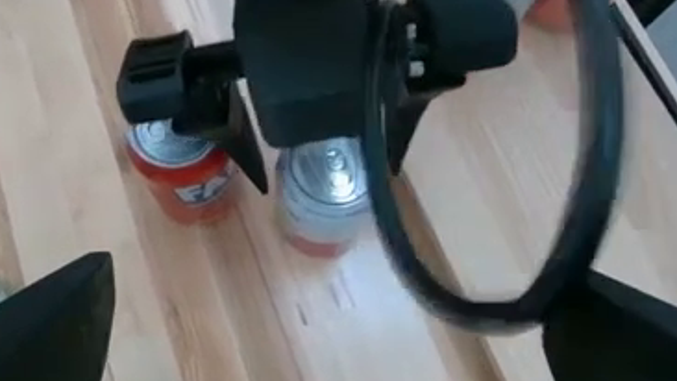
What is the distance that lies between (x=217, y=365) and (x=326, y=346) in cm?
7.7

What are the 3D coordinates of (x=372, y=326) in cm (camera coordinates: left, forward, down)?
(-2.3, 43.2, 9.6)

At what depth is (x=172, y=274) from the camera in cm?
42.7

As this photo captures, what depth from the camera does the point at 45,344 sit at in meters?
0.07

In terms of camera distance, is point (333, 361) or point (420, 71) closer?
point (420, 71)

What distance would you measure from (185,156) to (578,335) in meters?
0.27

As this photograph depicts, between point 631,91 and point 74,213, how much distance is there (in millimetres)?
420

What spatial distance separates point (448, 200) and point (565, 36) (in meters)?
0.16

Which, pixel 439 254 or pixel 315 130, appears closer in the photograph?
pixel 315 130

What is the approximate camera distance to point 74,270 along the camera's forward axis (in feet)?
0.29

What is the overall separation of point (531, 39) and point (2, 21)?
42.3 cm

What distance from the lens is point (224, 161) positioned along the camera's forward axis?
346 mm

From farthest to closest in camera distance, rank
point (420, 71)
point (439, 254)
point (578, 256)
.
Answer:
point (439, 254) > point (420, 71) > point (578, 256)

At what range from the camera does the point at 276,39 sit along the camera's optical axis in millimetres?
233

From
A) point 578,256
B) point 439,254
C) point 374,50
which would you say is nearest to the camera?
point 578,256

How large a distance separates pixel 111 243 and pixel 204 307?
8.4 cm

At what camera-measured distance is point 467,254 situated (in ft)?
1.35

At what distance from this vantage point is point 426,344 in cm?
43.1

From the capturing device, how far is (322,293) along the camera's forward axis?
435 mm

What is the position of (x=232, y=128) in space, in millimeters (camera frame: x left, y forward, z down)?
(55, 301, -31)

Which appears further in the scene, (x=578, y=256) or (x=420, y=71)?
(x=420, y=71)

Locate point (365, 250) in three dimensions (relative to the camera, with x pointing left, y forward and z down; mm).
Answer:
(-18, 447, 44)

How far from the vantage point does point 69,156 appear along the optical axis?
17.44 inches
